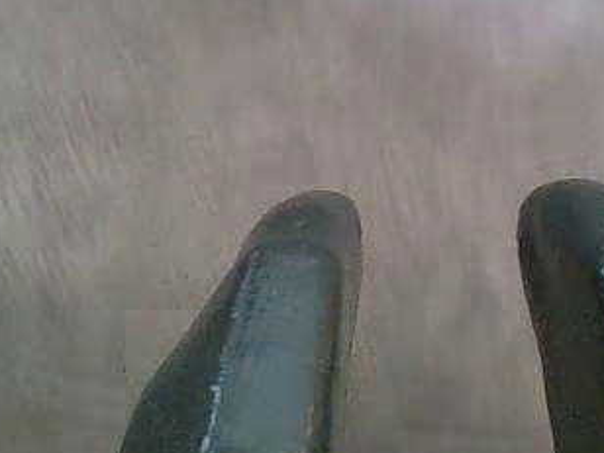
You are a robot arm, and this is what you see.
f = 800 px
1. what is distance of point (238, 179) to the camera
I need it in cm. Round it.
The camera is 27 cm from point (238, 179).
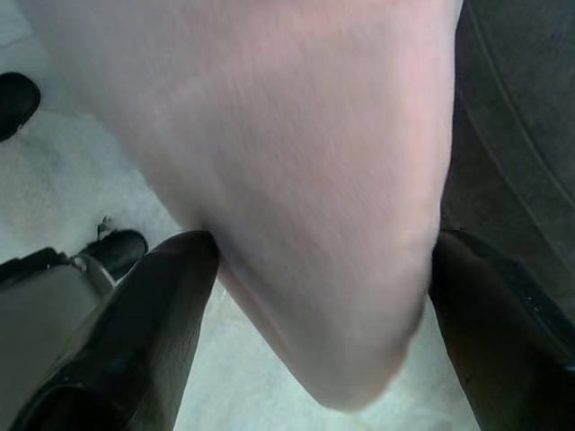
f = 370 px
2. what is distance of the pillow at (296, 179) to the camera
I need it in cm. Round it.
The camera is 7 cm from the pillow at (296, 179).
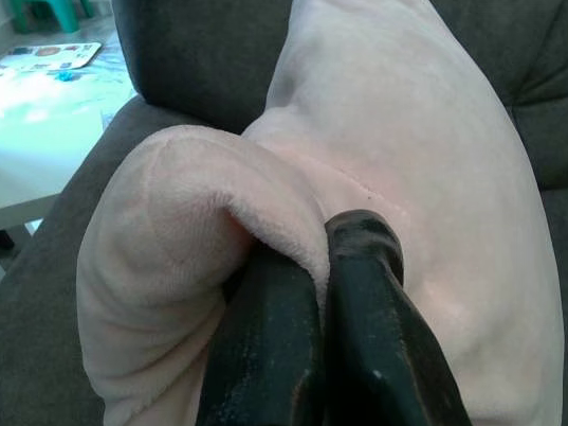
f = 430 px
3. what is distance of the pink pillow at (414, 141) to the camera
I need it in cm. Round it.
The camera is 14 cm from the pink pillow at (414, 141).
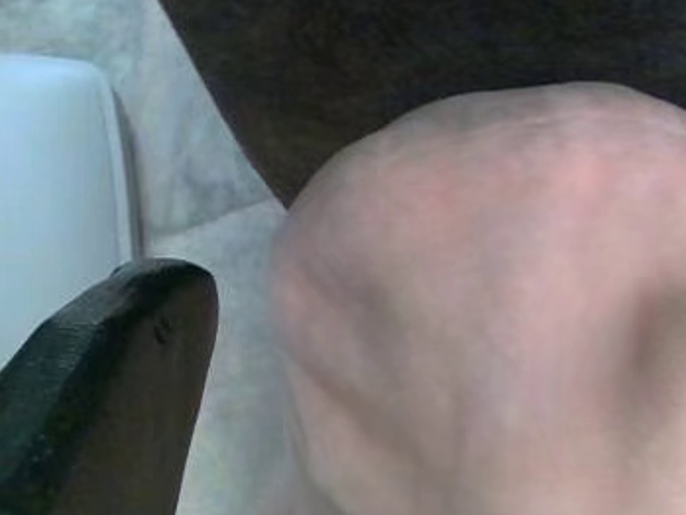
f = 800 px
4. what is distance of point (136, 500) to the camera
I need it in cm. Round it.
The camera is 8 cm from point (136, 500).
